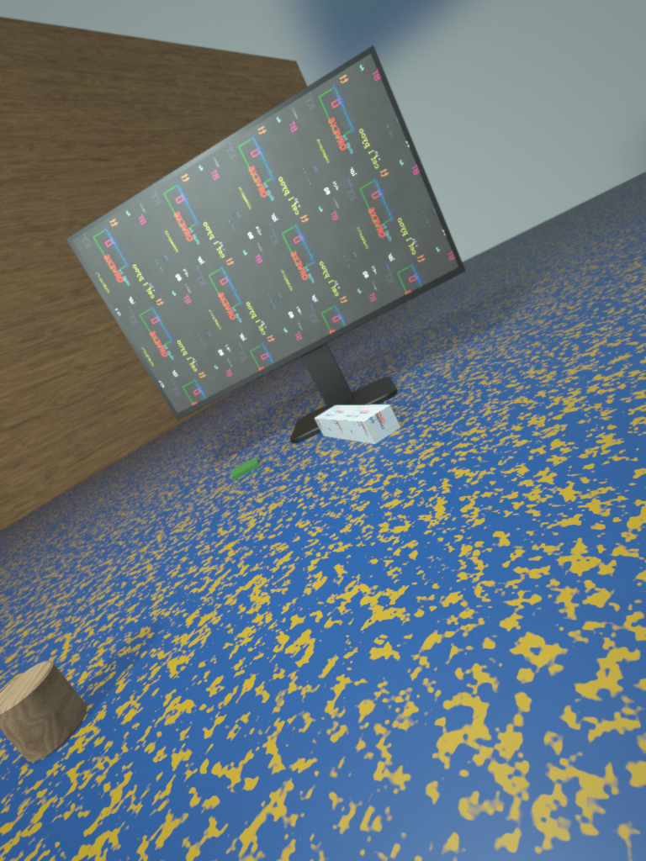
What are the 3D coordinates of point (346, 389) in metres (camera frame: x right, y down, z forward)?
(0.045, -0.080, 0.876)

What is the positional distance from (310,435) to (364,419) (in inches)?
9.08

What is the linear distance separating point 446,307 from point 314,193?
0.97 metres

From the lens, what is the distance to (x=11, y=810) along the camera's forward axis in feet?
0.93

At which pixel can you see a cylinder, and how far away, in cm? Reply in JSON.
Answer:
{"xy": [40, 710], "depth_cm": 31.6}

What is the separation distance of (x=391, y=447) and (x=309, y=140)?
55.8 centimetres

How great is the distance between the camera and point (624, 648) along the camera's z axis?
0.624 feet

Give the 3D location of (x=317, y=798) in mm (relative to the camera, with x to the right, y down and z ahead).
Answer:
(-2, 161, 195)

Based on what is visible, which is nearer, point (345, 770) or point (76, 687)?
point (345, 770)

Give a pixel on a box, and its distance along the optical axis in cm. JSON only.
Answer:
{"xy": [358, 423], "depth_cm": 60.6}

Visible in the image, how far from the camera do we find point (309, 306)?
82.6 centimetres

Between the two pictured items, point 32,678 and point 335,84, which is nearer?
point 32,678

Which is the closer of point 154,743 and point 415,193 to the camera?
point 154,743

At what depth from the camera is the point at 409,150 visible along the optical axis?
749 millimetres

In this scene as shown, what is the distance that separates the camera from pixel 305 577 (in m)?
0.37

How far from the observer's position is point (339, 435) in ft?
2.30

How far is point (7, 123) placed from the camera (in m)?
2.47

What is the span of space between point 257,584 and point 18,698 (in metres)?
0.18

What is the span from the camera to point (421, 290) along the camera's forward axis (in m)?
0.81
